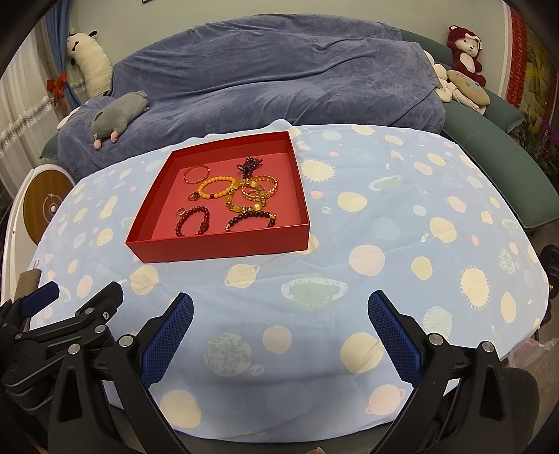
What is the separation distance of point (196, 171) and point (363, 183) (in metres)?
0.322

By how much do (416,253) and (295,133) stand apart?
1.144 ft

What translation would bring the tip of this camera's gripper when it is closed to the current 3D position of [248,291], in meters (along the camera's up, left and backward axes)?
(-0.028, 0.038, -0.113)

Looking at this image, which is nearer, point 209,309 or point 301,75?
point 209,309

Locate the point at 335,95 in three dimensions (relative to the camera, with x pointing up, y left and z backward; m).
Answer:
(0.642, -0.252, -0.824)

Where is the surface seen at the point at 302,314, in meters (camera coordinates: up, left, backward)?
(-0.085, -0.023, -0.220)

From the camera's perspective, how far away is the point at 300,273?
0.250m

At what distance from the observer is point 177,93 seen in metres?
1.039

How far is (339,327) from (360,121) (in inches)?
37.22

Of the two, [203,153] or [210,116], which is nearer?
[203,153]

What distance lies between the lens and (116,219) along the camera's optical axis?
341 mm

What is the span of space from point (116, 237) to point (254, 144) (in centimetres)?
31.9

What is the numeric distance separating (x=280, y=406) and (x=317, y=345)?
0.075m

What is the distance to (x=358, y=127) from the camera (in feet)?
1.600

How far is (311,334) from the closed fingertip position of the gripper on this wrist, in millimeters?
105

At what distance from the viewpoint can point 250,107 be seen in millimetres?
817

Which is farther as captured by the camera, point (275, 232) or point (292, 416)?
point (275, 232)

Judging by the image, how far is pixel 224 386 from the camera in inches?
6.83

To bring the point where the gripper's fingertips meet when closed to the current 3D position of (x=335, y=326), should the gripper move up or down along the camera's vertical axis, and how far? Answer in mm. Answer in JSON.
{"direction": "down", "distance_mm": 59}

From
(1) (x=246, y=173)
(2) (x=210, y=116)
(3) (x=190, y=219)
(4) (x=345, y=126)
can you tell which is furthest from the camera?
(2) (x=210, y=116)

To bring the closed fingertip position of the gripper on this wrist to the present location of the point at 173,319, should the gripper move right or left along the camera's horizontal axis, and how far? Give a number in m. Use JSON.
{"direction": "left", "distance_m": 0.051}

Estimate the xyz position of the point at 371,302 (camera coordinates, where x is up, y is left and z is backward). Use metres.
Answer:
(-0.038, -0.051, -0.109)

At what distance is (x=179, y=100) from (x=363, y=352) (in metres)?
1.436

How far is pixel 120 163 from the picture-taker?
50.8 cm

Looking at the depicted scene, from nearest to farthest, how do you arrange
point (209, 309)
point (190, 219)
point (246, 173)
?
point (209, 309), point (190, 219), point (246, 173)

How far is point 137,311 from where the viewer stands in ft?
0.745

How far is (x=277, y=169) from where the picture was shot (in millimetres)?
379
